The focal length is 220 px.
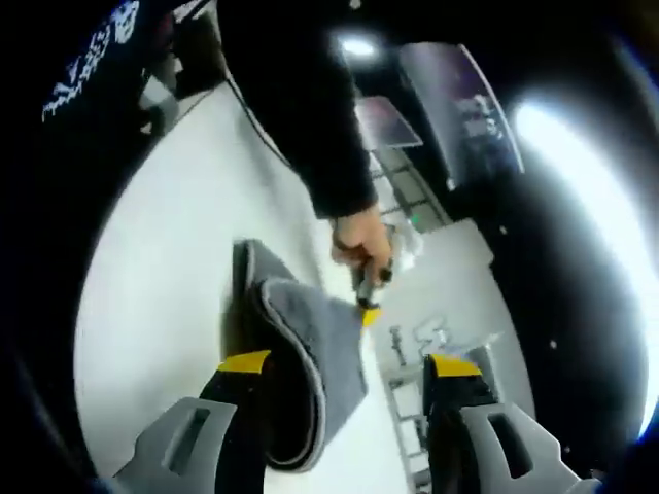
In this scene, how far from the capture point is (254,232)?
0.211 meters

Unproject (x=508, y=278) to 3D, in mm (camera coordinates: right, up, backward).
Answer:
(2343, -312, -2463)

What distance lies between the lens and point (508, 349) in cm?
214.6

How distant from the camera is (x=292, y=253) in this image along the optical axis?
0.313 meters

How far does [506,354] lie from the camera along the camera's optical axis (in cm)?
213.1

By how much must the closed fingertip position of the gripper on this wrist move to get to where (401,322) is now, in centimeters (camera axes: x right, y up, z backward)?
(74.0, -81.1, -257.5)

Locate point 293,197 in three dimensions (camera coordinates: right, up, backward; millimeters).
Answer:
(-100, 120, -422)

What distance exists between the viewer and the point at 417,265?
2.988m

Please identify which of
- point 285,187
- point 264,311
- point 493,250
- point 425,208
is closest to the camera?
point 264,311

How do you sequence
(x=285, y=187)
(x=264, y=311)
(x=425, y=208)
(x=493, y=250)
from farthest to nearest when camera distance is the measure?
(x=425, y=208), (x=493, y=250), (x=285, y=187), (x=264, y=311)

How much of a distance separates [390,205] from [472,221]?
5.598 ft

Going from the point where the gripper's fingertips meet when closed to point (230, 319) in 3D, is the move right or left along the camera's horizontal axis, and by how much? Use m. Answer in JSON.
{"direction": "left", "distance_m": 0.089}

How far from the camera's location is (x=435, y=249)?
9.875 feet

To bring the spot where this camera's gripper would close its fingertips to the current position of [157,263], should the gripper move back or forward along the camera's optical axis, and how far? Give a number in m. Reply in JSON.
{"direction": "back", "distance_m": 0.046}

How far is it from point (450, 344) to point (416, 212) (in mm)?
2544

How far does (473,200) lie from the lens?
2.978 metres

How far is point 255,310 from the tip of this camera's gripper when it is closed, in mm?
76

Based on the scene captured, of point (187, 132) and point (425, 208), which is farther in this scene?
point (425, 208)

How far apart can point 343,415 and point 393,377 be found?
2.366 meters

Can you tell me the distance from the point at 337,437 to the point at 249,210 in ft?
0.979

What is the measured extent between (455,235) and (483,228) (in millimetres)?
501

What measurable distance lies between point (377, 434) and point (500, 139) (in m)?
1.026

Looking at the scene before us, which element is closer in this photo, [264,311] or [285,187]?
[264,311]

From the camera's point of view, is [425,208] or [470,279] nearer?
[470,279]

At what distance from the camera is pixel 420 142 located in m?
0.581

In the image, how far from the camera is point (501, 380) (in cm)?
200.4

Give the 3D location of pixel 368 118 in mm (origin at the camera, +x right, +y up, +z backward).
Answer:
(86, 482, -653)
